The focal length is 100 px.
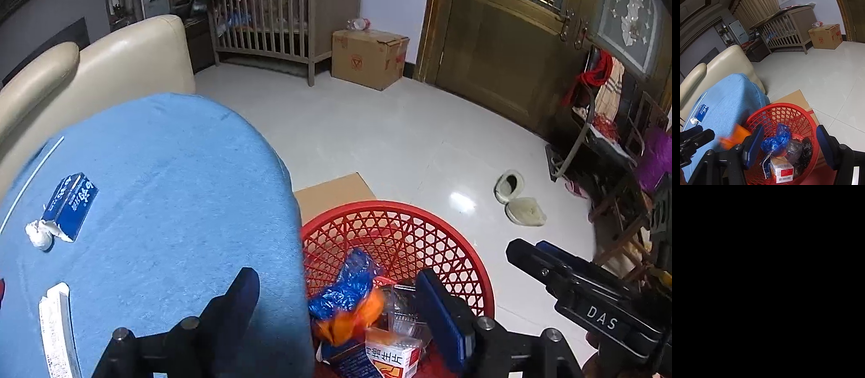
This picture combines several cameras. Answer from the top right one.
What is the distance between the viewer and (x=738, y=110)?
0.298 meters

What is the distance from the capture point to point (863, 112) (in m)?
0.576

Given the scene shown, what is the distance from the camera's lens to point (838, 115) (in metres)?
0.697

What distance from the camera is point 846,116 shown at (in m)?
0.648

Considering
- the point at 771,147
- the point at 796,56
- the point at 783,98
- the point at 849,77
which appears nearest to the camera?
the point at 771,147

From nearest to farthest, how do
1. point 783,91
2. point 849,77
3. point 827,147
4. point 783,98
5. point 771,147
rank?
point 827,147, point 771,147, point 783,98, point 849,77, point 783,91

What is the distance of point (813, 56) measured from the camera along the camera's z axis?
1.557 metres

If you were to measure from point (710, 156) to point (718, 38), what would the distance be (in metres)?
5.167

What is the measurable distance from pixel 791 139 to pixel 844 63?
1254mm

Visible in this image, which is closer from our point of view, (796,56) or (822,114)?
(822,114)

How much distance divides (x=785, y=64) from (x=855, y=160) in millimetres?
1838

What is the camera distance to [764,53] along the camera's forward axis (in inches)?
104.75

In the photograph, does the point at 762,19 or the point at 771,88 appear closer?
the point at 771,88

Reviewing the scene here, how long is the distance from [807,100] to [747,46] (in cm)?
290.3

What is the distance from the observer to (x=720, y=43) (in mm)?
3981

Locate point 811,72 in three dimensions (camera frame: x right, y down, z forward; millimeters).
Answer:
(497, -265, 1267)

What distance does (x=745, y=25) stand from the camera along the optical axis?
3.596 metres

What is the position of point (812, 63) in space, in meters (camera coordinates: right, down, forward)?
(0.578, -0.440, 1.420)

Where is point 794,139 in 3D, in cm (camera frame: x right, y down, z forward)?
(6.5, 14.9, 30.3)

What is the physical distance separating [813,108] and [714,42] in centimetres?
487.0

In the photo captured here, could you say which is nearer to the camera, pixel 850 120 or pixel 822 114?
pixel 850 120

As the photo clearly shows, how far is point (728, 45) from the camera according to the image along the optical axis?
13.840ft

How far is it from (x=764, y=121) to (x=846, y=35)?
6.721 ft
